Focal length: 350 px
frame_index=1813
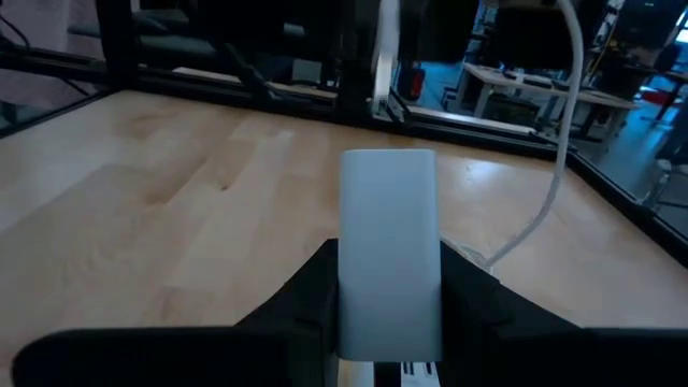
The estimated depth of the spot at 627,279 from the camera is 31.9 centimeters.
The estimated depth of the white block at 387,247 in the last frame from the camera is 8.2 centimeters.
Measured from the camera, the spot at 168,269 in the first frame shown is 24.0 centimeters away.
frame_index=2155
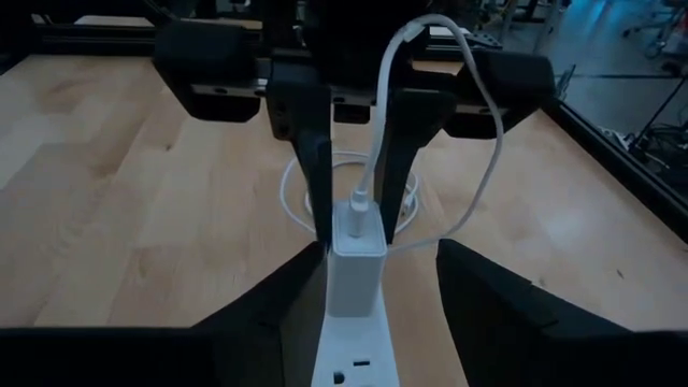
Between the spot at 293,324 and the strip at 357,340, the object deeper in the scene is the strip at 357,340.
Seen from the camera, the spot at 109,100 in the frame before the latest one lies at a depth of 47.8 centimeters.
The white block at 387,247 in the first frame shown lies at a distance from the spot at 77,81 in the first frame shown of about 62.1 centimeters.
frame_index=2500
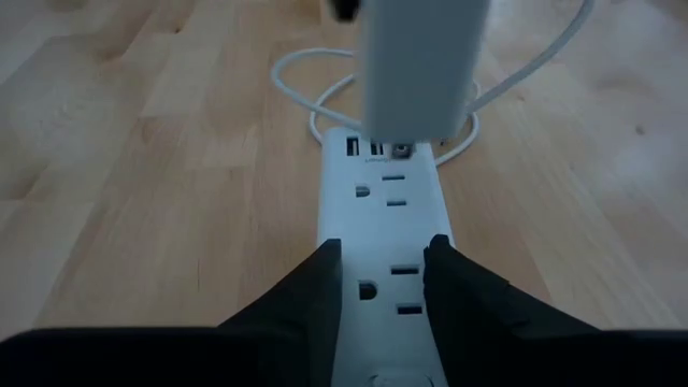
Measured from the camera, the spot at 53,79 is 27.2 centimeters away.
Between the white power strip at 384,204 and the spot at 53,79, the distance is 30.3 centimeters.
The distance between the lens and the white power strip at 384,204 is 11.9 centimeters.
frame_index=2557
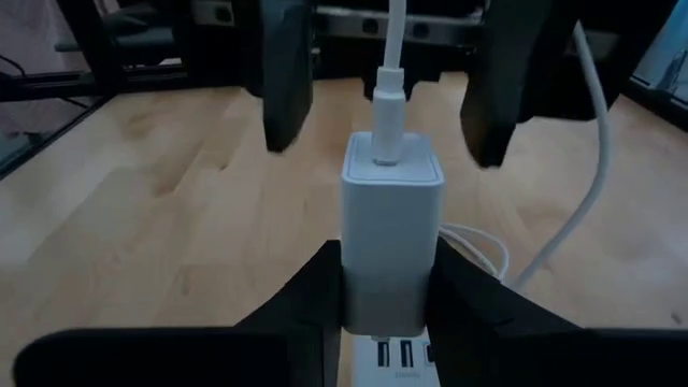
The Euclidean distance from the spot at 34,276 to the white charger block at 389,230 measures 29.5 centimeters.
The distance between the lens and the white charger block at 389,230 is 7.9 centimeters.
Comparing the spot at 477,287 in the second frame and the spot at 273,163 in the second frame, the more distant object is the spot at 273,163 in the second frame.
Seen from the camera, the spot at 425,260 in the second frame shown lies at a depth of 27.4 centimeters.
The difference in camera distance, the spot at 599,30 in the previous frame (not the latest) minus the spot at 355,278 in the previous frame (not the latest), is 17.5 centimeters.
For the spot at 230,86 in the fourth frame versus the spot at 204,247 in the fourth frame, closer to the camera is the spot at 204,247 in the fourth frame.
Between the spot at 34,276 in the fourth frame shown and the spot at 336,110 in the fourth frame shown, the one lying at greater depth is the spot at 336,110 in the fourth frame shown.
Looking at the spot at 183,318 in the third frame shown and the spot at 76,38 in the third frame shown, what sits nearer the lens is the spot at 183,318 in the third frame shown.
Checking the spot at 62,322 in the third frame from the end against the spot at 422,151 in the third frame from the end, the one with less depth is the spot at 62,322 in the third frame from the end.
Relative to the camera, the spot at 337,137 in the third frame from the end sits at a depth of 39.4 centimeters.
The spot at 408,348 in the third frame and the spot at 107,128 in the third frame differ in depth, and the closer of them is the spot at 408,348 in the third frame.
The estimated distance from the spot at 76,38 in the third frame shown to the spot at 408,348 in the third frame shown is 39.1 centimeters.
